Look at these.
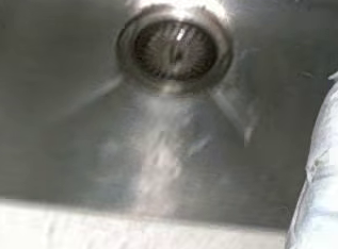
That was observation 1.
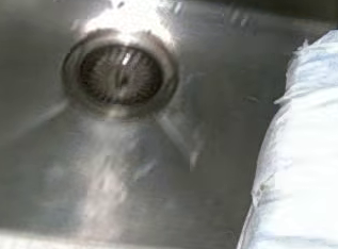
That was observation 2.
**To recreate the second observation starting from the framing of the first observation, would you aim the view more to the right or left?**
right

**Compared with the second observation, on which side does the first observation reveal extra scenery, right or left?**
left

